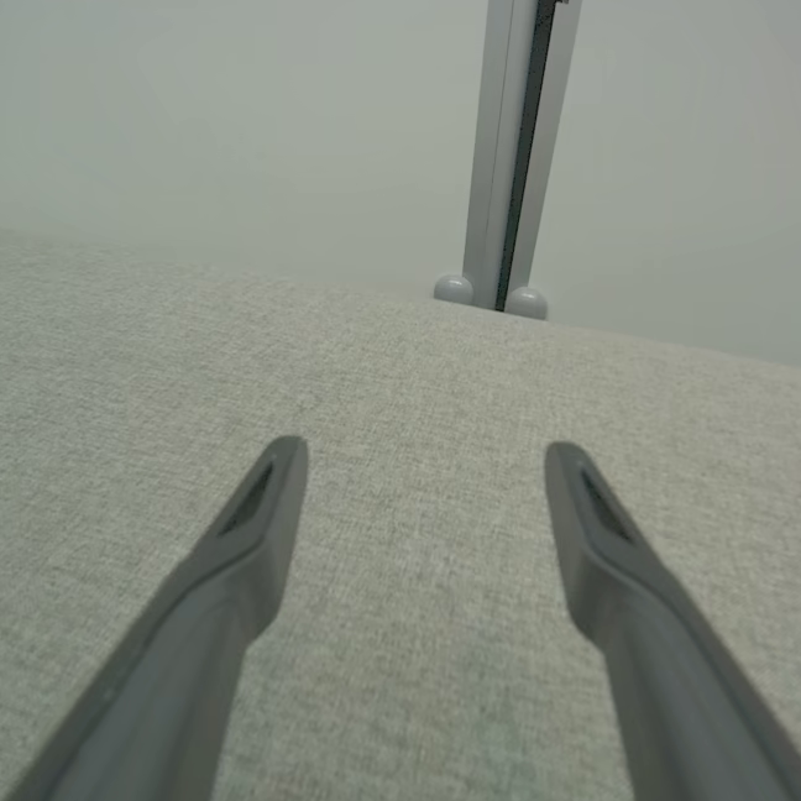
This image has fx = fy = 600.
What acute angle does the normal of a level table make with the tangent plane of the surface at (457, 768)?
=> 90 deg
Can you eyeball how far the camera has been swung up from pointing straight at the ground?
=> 55 deg
